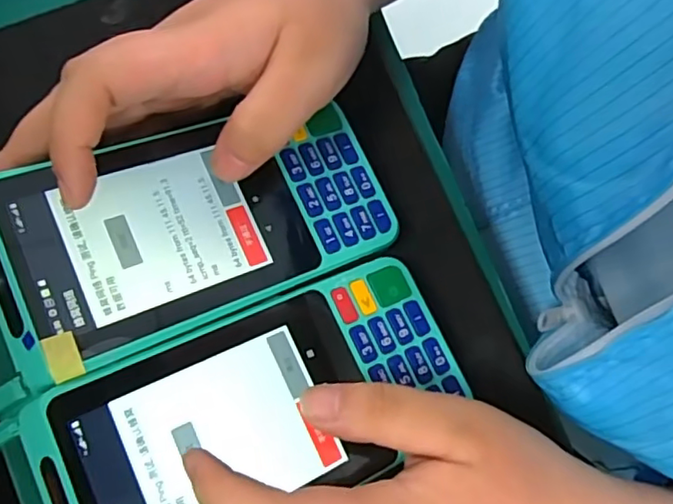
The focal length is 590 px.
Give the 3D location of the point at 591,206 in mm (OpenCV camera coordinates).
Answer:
(82, -15, 192)

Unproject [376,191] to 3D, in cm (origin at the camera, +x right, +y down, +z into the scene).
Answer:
(1.6, -2.5, 24.0)

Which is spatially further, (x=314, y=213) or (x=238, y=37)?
(x=314, y=213)

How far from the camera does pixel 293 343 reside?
0.212 m

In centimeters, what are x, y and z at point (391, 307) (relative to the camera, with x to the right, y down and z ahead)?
(2.1, 2.1, 22.7)

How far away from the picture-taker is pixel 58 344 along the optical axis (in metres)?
0.182

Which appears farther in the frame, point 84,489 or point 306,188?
point 306,188

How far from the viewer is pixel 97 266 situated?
19.5 cm

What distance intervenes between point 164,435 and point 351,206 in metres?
0.109

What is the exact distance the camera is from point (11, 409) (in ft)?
0.630

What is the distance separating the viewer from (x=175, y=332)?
0.197 metres

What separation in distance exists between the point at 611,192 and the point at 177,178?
5.81 inches

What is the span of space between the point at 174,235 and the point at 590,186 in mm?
141

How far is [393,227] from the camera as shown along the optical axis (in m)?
0.238

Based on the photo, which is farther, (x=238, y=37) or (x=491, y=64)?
(x=491, y=64)

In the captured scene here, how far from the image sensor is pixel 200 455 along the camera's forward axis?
179mm

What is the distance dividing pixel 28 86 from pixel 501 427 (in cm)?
24.2

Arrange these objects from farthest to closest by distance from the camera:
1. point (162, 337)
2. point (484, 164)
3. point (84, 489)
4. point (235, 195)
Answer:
point (484, 164) > point (235, 195) > point (162, 337) > point (84, 489)

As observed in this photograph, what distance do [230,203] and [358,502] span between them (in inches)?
4.46

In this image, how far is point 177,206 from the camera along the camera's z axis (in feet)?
0.695

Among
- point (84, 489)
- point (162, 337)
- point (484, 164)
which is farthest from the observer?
point (484, 164)

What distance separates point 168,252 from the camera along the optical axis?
20.6 cm

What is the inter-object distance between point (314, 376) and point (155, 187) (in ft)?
0.294
